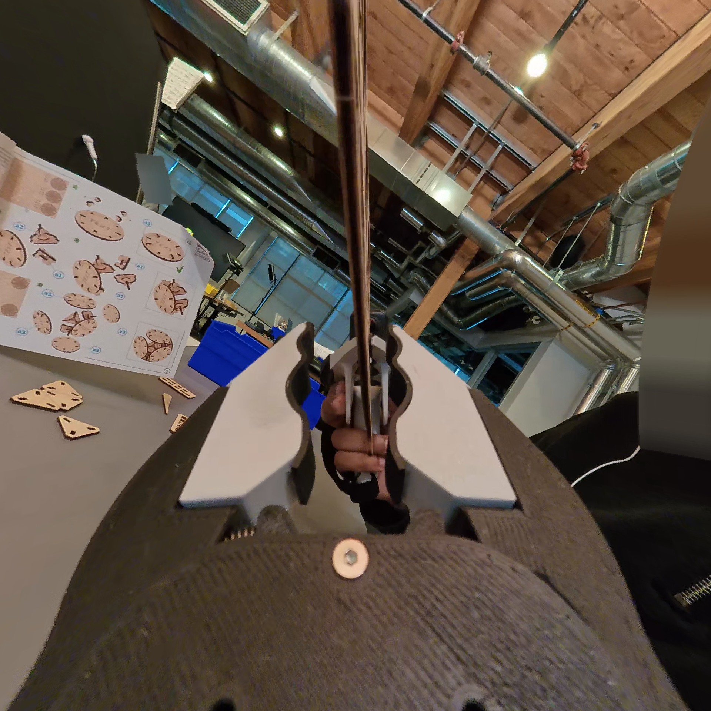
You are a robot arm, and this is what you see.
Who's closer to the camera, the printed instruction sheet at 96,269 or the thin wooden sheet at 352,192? the thin wooden sheet
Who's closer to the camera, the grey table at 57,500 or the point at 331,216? the grey table at 57,500
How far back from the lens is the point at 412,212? 315 cm
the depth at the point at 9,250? 26 cm
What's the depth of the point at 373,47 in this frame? 271 cm
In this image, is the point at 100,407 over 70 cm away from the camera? no
